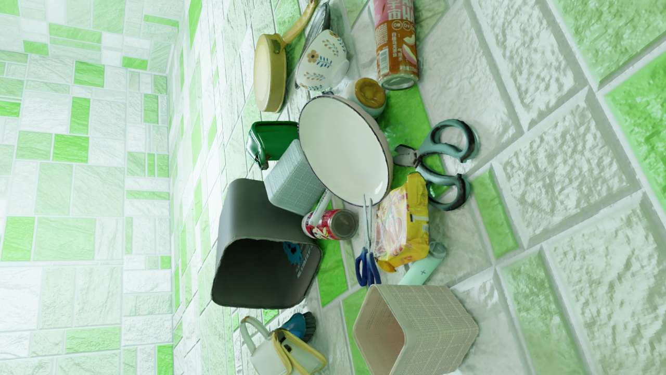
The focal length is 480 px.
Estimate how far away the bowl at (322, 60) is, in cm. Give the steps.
Opposite edges: (338, 35), (307, 89)
Actual size parallel to the image plane ≈ 11.3 cm
Size in the image = √((338 − 307)² + (89 − 35)²) = 62 px
Distance from the camera = focal length × actual size / size in the image = 480 × 11.3 / 62 = 87.5 cm
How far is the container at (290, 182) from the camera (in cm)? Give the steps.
Opposite edges: (305, 155), (270, 202)
Actual size parallel to the image plane ≈ 11.2 cm
Size in the image = √((305 − 270)² + (202 − 155)²) = 59 px
Distance from the camera = focal length × actual size / size in the image = 480 × 11.2 / 59 = 91.1 cm
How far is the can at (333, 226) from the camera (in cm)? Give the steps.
Opposite edges: (301, 224), (358, 224)
Actual size parallel to the image plane ≈ 10.3 cm
Size in the image = 358 − 301 = 57 px
Distance from the camera = focal length × actual size / size in the image = 480 × 10.3 / 57 = 86.7 cm
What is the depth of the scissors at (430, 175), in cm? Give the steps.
Opposite edges: (446, 119), (445, 211)
Actual size parallel to the image plane ≈ 12.2 cm
Size in the image = √((446 − 445)² + (211 − 119)²) = 92 px
Distance from the camera = focal length × actual size / size in the image = 480 × 12.2 / 92 = 63.7 cm
